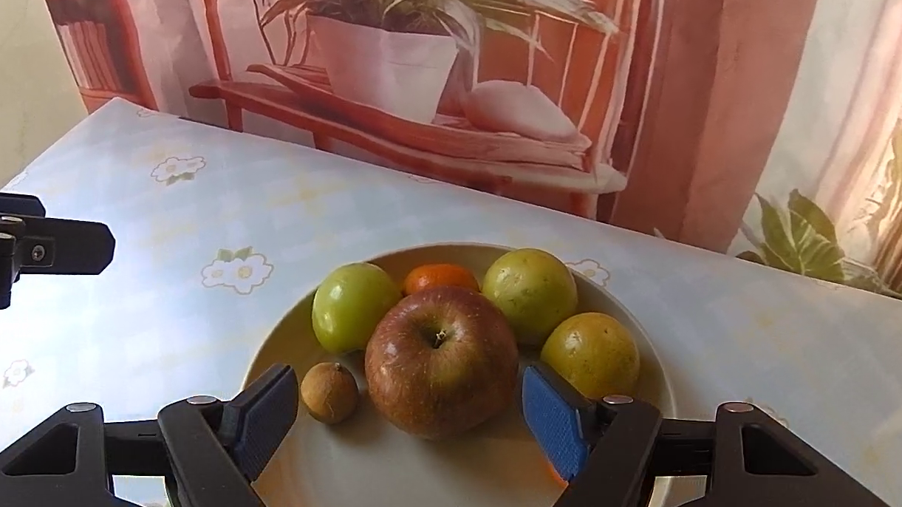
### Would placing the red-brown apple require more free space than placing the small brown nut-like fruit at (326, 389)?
Yes

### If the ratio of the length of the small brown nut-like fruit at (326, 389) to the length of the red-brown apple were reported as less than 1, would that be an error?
No

